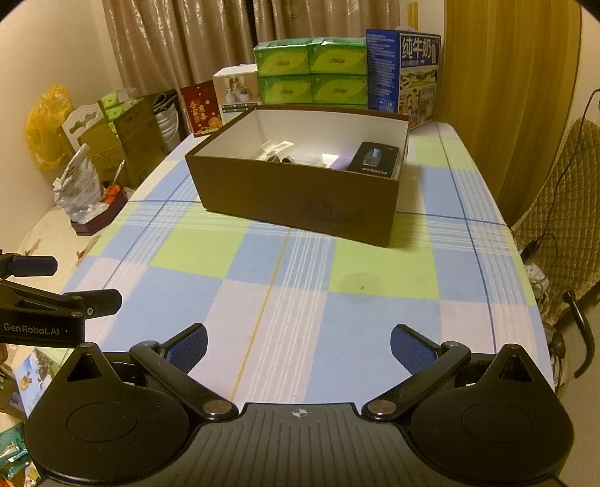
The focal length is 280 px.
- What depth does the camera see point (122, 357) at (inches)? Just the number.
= 3.0
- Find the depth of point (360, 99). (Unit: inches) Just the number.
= 22.8
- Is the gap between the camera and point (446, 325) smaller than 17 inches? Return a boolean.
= True
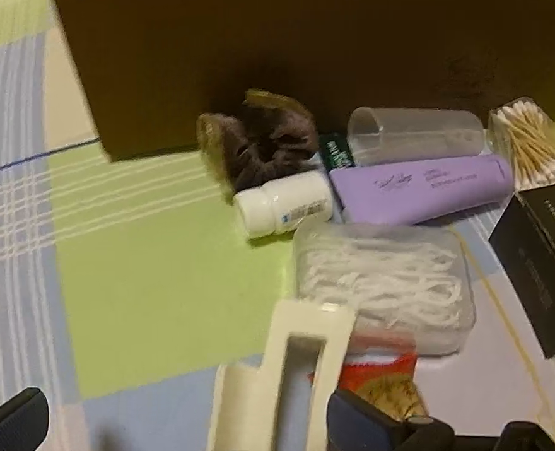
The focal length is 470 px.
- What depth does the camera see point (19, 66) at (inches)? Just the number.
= 13.6
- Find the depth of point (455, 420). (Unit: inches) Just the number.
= 7.9
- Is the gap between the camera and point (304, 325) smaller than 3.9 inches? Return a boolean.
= False
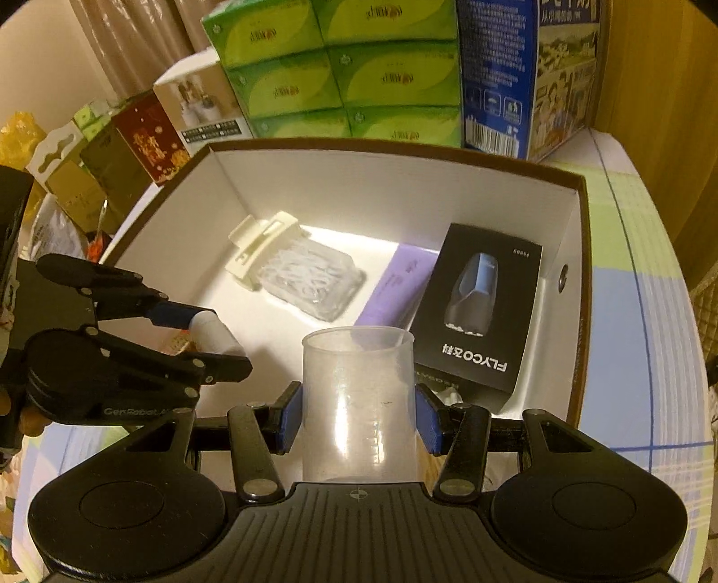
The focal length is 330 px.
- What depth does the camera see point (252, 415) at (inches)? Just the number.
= 3.5
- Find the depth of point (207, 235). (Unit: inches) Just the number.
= 12.2
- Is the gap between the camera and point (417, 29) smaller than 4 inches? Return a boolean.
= False
